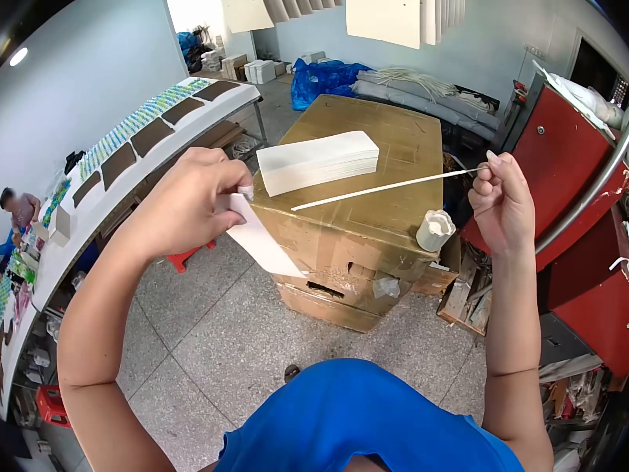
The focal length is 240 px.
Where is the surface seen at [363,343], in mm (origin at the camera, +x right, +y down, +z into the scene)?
(279, 615, 1264)

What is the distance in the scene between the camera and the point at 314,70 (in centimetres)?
250.8

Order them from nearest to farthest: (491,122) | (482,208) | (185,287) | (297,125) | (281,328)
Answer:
(482,208) → (297,125) → (281,328) → (185,287) → (491,122)

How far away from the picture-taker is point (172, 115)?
1.391 meters

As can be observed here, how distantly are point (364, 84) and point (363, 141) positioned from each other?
7.488ft

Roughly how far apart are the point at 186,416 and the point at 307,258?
133.5 centimetres

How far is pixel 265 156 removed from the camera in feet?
1.761

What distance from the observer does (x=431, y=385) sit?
1.056 meters

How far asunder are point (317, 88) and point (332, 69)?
0.562 m

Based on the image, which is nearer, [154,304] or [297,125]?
[297,125]

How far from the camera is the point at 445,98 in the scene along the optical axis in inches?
74.30

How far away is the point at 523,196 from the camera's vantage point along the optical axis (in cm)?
19.0

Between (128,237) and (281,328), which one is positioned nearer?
(128,237)

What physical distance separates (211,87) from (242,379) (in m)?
2.109

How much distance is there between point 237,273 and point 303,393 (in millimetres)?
1298

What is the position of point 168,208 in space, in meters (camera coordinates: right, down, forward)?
(-0.127, -0.024, 0.182)

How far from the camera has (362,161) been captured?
1.914 feet

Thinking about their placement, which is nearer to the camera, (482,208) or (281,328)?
(482,208)

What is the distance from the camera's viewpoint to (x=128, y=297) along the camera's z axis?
7.16 inches

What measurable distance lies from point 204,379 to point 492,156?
5.237 ft

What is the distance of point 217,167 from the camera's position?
0.669 ft

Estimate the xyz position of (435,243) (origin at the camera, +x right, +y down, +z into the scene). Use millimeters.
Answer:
(246, 14, 446)

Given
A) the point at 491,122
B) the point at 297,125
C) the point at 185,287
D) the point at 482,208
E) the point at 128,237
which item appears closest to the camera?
the point at 128,237
